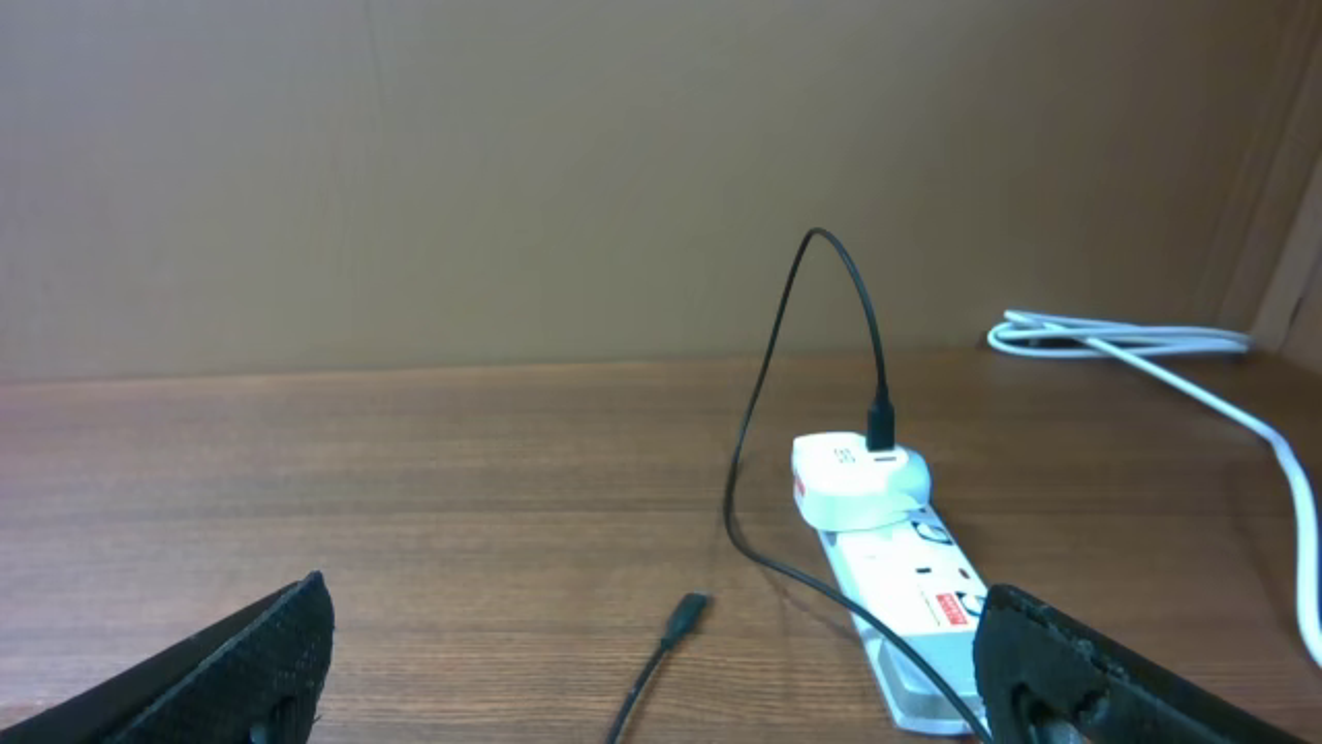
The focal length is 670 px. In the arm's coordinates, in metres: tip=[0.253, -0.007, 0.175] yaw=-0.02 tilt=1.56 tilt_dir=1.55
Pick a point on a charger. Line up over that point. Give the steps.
Charger: at (860, 484)
Going straight down, the gripper lands: below the image
Gap right in the image ≈ 0.100 m
Gap up in the image ≈ 0.217 m
Image right, in the arm's axes = (cos(yaw), sin(yaw)) = (cos(-0.02), sin(-0.02)) = (1.000, -0.020)
Image up, in the arm's axes = (-sin(yaw), cos(yaw)) = (0.020, 1.000)
Move = gap right * image right + gap up * image up = 0.100 * (1.000, -0.020) + 0.217 * (0.020, 1.000) = (0.104, 0.215) m
Target = tip + move = (0.253, -0.007) + (0.104, 0.215) = (0.357, 0.208) m
Distance to move = sqrt(0.104^2 + 0.215^2) = 0.239 m
Lined up to begin with (within 0.02 m)? 0.239 >= 0.02, so no
